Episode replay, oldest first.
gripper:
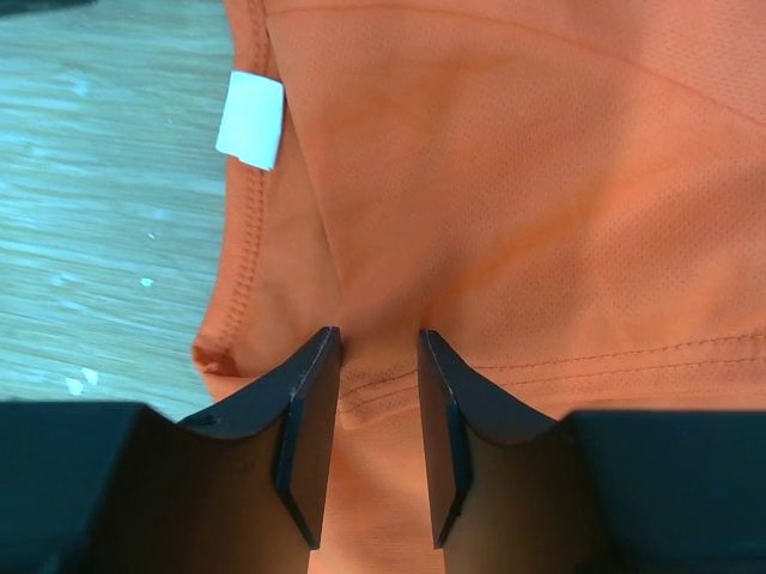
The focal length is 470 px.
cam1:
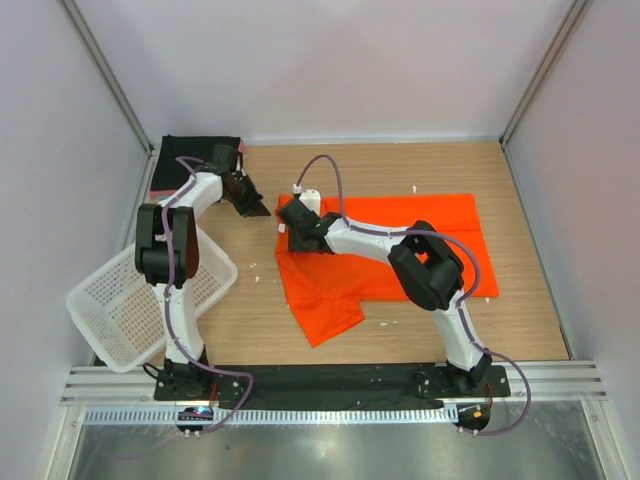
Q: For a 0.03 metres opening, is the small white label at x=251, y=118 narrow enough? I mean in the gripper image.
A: yes
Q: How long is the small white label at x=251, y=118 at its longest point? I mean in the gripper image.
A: roughly 0.026 metres
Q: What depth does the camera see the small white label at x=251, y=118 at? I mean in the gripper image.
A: roughly 0.145 metres
